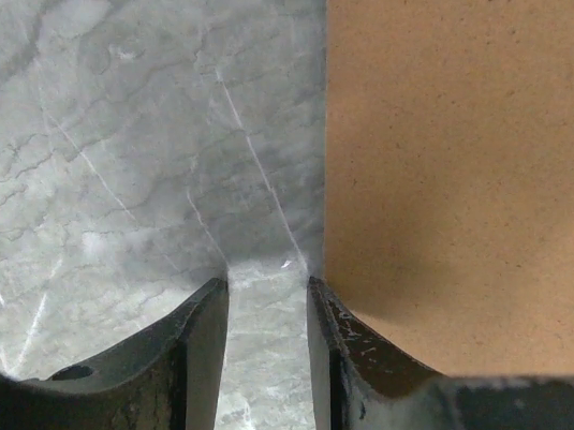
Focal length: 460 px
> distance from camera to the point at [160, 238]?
141 millimetres
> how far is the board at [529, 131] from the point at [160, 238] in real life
112 millimetres
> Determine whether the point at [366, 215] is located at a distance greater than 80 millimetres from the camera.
yes
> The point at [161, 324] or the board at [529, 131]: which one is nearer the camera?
the point at [161, 324]
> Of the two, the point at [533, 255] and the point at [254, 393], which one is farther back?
the point at [254, 393]
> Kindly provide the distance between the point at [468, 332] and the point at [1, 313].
162 millimetres
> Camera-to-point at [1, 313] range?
151 millimetres
